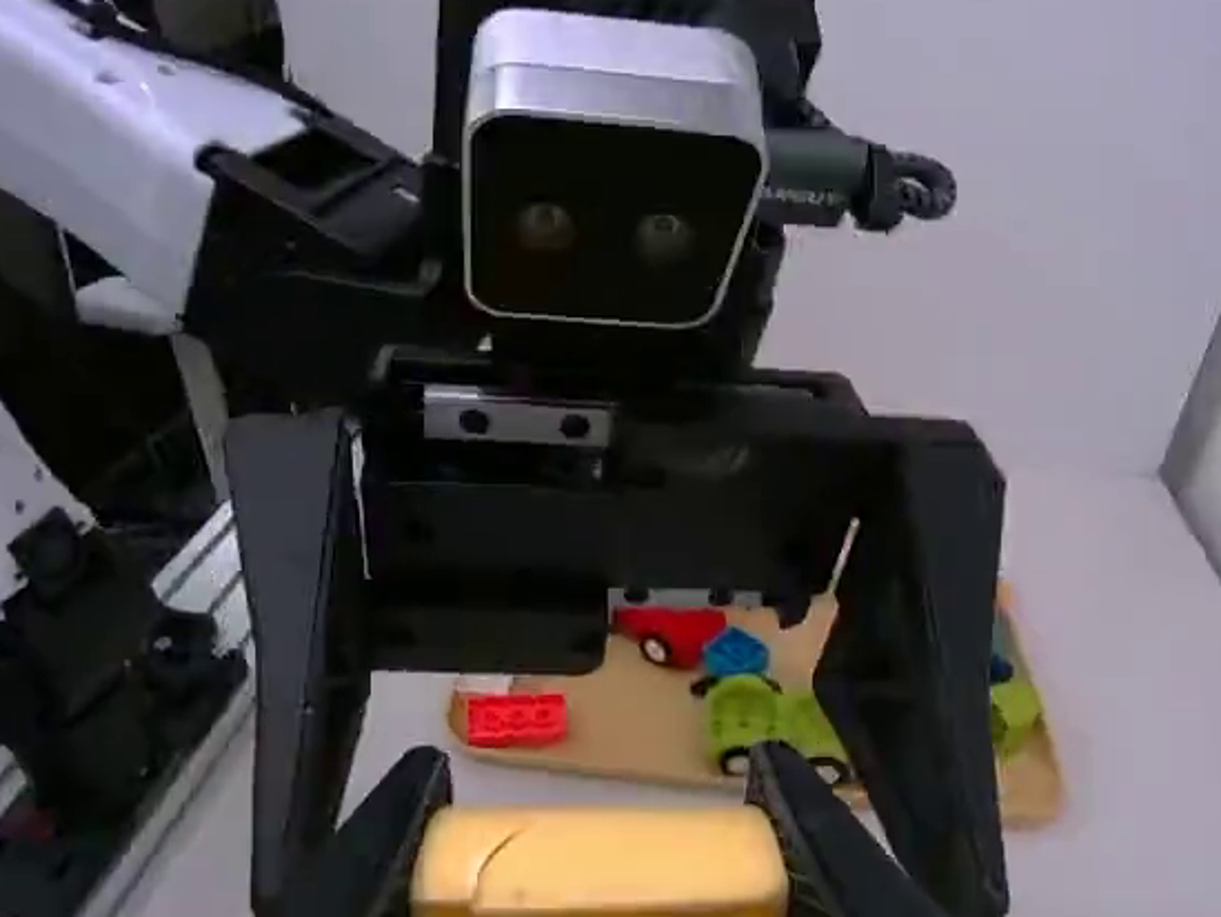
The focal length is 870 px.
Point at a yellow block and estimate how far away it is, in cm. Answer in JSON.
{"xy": [540, 902], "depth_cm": 7.0}
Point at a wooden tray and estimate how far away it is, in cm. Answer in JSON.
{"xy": [633, 713], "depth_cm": 57.0}
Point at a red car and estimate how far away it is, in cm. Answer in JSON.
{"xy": [673, 636], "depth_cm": 58.9}
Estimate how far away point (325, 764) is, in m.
0.131
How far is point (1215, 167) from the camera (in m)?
0.648
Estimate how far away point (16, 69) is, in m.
0.229
